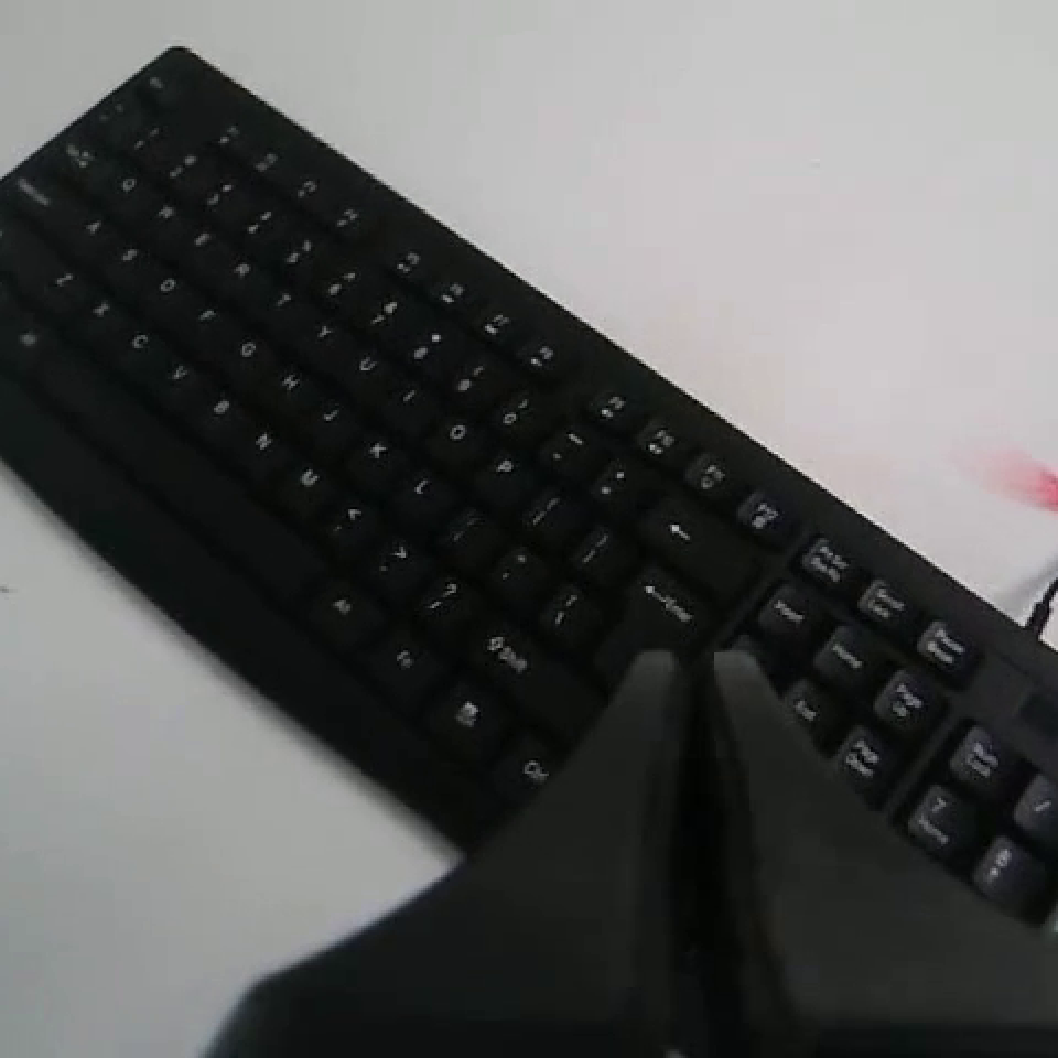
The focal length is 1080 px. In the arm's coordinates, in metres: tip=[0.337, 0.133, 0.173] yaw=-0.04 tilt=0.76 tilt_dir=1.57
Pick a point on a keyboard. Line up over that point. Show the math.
Keyboard: pixel (406, 494)
Spot straight below the gripper: (686, 882)
Error right in the picture ≈ -0.083 m
Error up in the picture ≈ 0.104 m
Picture right, in the arm's axes = (cos(yaw), sin(yaw)) = (cos(-0.04), sin(-0.04)) = (0.999, -0.040)
Picture up, in the arm's axes = (-sin(yaw), cos(yaw)) = (0.040, 0.999)
Move = error right * picture right + error up * picture up = -0.083 * (0.999, -0.040) + 0.104 * (0.040, 0.999) = (-0.079, 0.107) m
New position = tip + move = (0.337, 0.133) + (-0.079, 0.107) = (0.258, 0.240) m
Distance to move = sqrt((-0.079)^2 + 0.107^2) = 0.133 m
Lined up before moving (within 0.02 m)? 0.133 >= 0.02, so no
